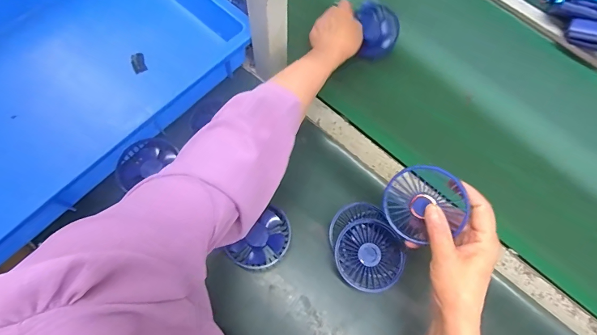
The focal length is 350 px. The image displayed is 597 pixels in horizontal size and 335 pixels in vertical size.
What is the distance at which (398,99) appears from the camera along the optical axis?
686 millimetres

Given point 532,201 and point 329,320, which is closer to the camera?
point 329,320

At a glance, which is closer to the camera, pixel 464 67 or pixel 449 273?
pixel 449 273

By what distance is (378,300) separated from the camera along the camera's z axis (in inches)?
18.14

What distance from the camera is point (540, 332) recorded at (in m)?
0.455

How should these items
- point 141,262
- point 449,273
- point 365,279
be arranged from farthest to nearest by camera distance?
point 365,279 → point 449,273 → point 141,262

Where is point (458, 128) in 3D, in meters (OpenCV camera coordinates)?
(0.315, -0.077, 0.691)

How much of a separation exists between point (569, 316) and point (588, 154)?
0.992 feet

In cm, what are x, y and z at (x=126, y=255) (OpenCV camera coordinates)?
(-10.0, 5.2, 20.4)

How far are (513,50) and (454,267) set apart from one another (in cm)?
50.2

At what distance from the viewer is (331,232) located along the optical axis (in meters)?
0.471

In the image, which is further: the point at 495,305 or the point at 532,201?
the point at 532,201

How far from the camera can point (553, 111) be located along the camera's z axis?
2.086ft

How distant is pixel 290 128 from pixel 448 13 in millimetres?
449

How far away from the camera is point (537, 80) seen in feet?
2.105

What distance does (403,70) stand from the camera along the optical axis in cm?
67.1

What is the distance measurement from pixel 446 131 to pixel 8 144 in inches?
32.91

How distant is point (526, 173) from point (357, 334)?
1.487 feet

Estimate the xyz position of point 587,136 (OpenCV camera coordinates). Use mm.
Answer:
(505, -54, 611)

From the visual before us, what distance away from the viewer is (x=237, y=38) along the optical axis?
504 millimetres

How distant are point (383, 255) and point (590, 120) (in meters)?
0.470

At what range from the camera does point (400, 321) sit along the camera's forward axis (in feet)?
1.493

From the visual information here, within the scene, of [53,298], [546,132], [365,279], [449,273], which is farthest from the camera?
[546,132]
